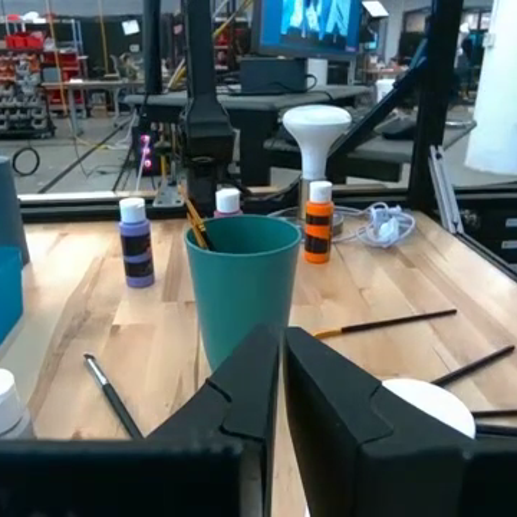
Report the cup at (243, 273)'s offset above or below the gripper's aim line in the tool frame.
5.9 cm down
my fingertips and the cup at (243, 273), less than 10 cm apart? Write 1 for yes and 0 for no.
0
